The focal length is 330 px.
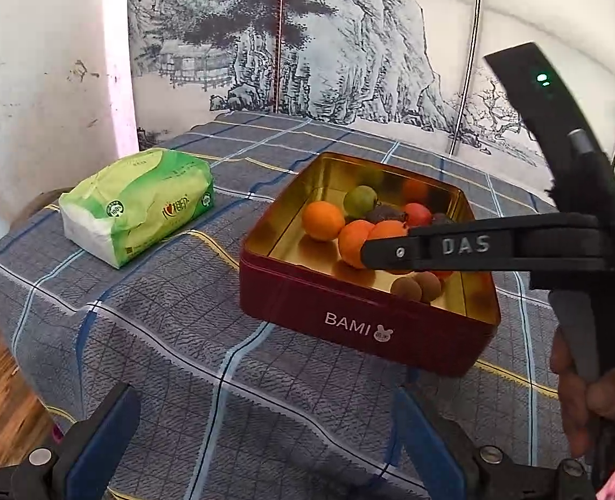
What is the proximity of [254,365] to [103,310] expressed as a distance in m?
0.104

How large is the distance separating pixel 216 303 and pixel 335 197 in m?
0.224

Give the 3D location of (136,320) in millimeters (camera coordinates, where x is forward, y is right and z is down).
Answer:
(187, -108, 43)

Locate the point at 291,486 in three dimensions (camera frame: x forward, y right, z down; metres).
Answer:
(0.164, -0.006, 0.141)

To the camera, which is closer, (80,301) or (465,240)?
(465,240)

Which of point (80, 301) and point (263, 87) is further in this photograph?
point (263, 87)

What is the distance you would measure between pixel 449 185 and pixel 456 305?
0.537 ft

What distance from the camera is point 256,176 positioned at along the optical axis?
41.6 centimetres

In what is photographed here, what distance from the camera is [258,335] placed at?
208mm

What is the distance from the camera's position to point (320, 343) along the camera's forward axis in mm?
212

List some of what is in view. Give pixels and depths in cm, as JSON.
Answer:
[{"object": "green tissue pack", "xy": [137, 206], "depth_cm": 25.0}, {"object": "red tin", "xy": [355, 324], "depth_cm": 20.0}]

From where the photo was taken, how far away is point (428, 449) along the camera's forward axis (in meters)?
0.075

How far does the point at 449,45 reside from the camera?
67.3 centimetres

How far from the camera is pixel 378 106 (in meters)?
0.811

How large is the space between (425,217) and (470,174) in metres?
0.357

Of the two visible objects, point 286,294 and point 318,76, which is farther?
point 318,76

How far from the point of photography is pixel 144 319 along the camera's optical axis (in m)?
0.188

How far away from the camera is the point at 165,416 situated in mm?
168
